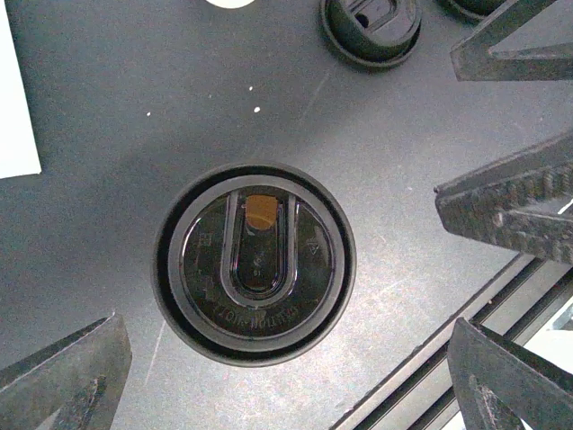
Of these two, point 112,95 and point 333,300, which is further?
point 112,95

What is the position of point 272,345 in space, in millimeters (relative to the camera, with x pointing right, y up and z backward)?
(-6, -52, -139)

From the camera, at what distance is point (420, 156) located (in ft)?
0.956

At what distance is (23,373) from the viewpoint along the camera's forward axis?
0.203 feet

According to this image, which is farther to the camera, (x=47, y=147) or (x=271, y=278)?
(x=47, y=147)

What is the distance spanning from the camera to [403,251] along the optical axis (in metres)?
0.281

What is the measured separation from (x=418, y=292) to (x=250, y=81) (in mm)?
213

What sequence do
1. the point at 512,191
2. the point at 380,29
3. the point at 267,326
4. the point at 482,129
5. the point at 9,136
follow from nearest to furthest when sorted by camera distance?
the point at 512,191 < the point at 267,326 < the point at 9,136 < the point at 380,29 < the point at 482,129

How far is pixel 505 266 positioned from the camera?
29.5 cm

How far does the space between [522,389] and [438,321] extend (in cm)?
23.3

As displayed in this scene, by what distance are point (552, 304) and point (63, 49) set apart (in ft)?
1.432

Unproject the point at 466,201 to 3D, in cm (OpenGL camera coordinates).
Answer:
(4.8, 0.4, -9.4)

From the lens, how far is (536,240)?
3.60 inches

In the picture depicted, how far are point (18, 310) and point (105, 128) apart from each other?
13.7 cm

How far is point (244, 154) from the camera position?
0.268m

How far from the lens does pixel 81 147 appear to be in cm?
24.9

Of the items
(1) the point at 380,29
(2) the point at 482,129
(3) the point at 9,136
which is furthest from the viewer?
(2) the point at 482,129

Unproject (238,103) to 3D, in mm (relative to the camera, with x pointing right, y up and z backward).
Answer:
(-36, 85, -271)

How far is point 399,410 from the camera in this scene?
266 millimetres

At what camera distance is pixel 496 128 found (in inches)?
12.03

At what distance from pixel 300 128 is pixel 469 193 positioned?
0.198 metres

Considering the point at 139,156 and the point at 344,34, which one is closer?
the point at 139,156

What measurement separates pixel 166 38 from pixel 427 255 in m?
0.264
